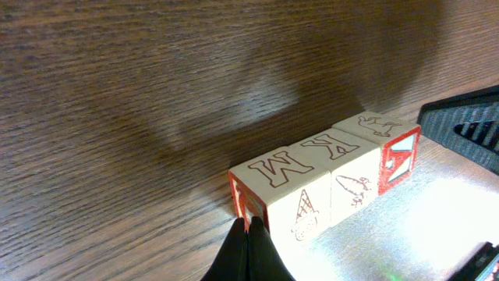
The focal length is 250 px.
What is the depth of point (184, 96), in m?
0.09
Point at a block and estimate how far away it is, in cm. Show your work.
Pixel: (394, 133)
Edge pixels: (365, 112), (409, 175)
Size in pixels = sqrt((409 - 365)**2 + (175 - 112)**2) = 77 px
True size ~ 3.9 cm
Depth = focal length * true size / size in pixels = 250 * 3.9 / 77 = 12.7 cm
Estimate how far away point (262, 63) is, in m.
0.10
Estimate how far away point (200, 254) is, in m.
0.12
